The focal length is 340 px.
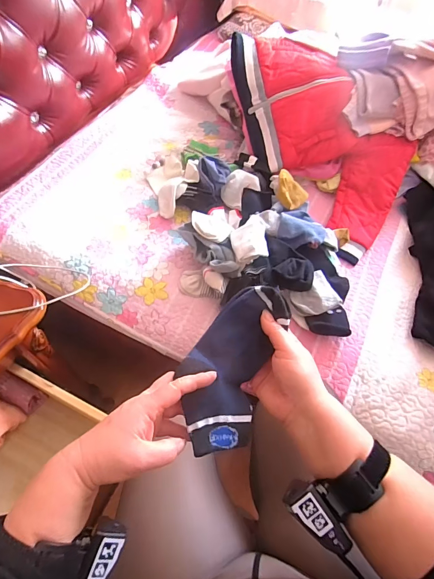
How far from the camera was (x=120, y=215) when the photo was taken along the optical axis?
74.8 centimetres

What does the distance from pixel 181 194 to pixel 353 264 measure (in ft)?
1.299

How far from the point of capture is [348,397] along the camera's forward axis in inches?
23.15

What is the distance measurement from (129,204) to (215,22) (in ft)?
2.737

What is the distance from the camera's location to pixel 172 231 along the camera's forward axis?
2.439 feet

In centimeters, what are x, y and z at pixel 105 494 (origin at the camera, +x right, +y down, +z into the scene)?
(-19.8, 36.5, 60.4)

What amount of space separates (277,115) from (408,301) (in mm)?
481

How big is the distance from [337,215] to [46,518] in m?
0.733

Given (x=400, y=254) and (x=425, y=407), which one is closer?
(x=425, y=407)

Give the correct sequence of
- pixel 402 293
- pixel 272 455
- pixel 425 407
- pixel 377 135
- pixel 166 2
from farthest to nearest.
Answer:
pixel 166 2 > pixel 377 135 > pixel 402 293 > pixel 425 407 > pixel 272 455

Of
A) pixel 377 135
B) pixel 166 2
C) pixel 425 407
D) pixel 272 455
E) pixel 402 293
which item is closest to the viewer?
pixel 272 455

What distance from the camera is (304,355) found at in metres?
0.379

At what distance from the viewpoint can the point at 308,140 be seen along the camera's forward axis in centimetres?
75.9

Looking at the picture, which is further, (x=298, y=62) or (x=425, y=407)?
(x=298, y=62)

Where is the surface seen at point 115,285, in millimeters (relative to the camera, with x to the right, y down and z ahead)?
(-199, -7, 665)

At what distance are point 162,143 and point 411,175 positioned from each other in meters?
0.607

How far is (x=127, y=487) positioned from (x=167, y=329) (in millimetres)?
264

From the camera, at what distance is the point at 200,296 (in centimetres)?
65.4

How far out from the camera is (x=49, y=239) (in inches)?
27.19

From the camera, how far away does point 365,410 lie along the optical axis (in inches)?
22.78

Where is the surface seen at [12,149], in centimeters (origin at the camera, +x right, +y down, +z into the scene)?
(-45.6, -31.3, 75.7)

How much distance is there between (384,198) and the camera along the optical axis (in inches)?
30.28

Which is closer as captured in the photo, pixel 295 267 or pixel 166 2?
pixel 295 267
